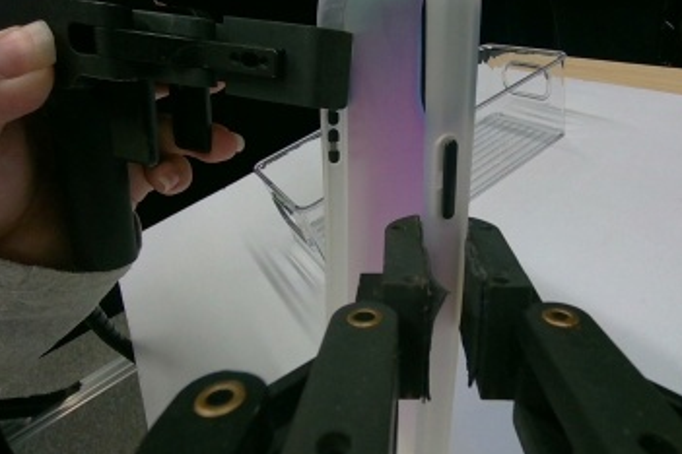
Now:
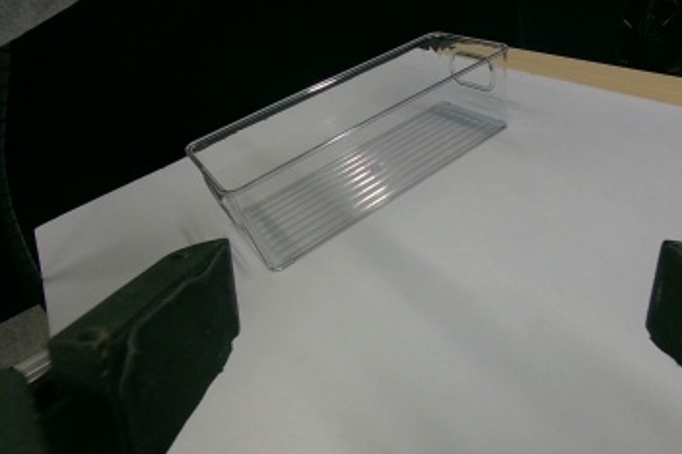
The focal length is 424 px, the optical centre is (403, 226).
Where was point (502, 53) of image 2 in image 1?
[560, 61]
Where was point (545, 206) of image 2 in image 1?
[614, 213]
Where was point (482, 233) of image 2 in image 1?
[551, 243]
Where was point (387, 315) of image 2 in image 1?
hidden
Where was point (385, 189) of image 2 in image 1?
hidden
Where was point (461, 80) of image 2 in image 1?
[515, 90]
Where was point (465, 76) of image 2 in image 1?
[522, 86]
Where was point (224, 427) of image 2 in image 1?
hidden
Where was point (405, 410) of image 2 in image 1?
[490, 423]
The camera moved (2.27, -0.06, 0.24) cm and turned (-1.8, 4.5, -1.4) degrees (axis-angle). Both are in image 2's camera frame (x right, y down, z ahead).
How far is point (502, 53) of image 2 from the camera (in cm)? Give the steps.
Match in image 1: (560, 61)
Lens distortion: small
Without the rotation = (560, 61) rotated by (1.8, -4.5, 1.4) degrees = (529, 53)
Shift in x = 529 - 502 = 27 px
Pixels from centre = 529 - 403 = 126 px
Depth = (focal length * move right - pixels from centre * move ahead) / shift = (424 * 2.27 - 126 * 0.24) / 27 = (962.48 - 30.24) / 27 = 932.24 / 27 = 34.5 cm
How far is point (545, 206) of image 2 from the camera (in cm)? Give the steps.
Match in image 1: (614, 213)
Lens distortion: small
Without the rotation = (614, 213) rotated by (1.8, -4.5, 1.4) degrees = (575, 205)
Shift in x = 575 - 545 = 30 px
Pixels from centre = 575 - 403 = 172 px
Depth = (focal length * move right - pixels from centre * move ahead) / shift = (424 * 2.27 - 172 * 0.24) / 30 = (962.48 - 41.28) / 30 = 921.2 / 30 = 30.7 cm
